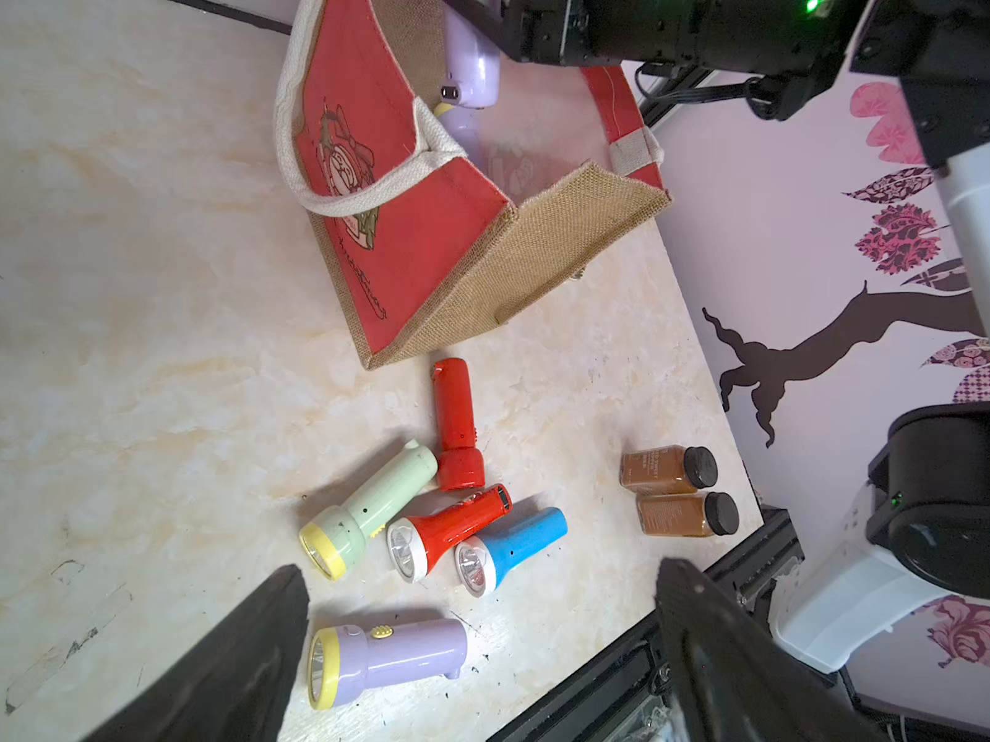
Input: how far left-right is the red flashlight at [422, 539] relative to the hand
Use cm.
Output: 4.6 centimetres to the left
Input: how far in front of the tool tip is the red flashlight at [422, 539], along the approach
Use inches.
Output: Roughly 6.9 inches
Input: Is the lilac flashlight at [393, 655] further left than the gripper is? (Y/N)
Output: Y
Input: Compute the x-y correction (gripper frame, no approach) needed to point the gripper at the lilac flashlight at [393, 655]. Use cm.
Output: 6.4 centimetres to the left / 23.9 centimetres down
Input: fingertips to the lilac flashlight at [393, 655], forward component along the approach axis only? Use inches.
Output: Roughly 4.7 inches
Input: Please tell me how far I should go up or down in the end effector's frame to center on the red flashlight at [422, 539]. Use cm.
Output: 18.8 centimetres down
